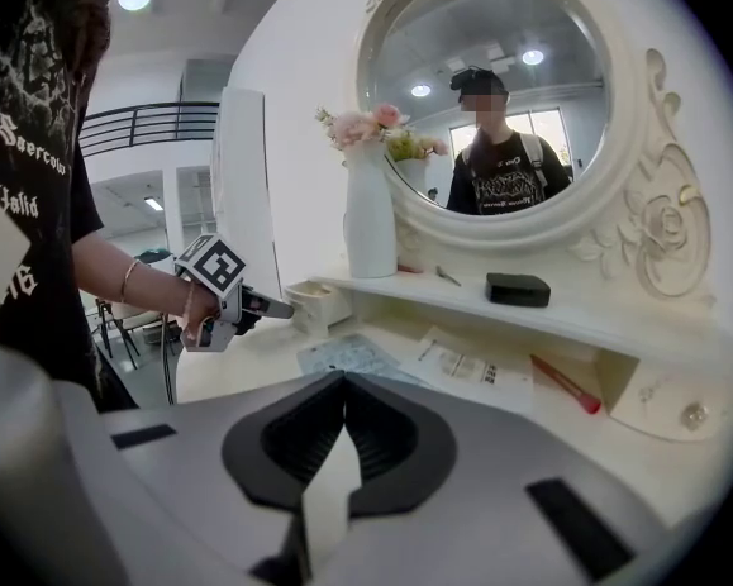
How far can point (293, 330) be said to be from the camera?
34.6cm

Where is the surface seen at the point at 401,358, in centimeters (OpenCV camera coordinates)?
(4.8, 8.9, 25.1)

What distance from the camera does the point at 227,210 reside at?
0.761 meters

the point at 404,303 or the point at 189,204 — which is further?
the point at 189,204

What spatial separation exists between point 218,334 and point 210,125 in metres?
3.921

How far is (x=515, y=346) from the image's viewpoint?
0.236m

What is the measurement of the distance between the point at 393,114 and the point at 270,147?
88.5 centimetres

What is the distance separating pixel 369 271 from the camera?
1.053ft

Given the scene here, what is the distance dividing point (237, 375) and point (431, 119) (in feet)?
13.512

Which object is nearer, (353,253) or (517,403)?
(517,403)

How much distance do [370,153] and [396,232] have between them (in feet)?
0.484

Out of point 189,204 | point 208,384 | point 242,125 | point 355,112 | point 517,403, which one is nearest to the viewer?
point 517,403

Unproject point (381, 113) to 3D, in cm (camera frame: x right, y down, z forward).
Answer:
(2.7, -26.8, 22.0)

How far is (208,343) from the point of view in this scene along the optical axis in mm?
225

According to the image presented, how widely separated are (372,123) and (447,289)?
0.919 feet

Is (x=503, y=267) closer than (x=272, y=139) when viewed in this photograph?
Yes

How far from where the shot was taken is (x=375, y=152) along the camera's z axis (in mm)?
273

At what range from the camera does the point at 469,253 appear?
27.0cm

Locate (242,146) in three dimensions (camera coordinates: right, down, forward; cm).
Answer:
(-63.2, -75.4, 71.4)

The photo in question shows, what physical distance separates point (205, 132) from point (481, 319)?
4093 mm

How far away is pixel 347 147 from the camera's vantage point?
0.272 meters

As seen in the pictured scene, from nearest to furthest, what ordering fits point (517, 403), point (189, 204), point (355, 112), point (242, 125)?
point (517, 403) < point (355, 112) < point (242, 125) < point (189, 204)

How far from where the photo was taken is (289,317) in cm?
33.1
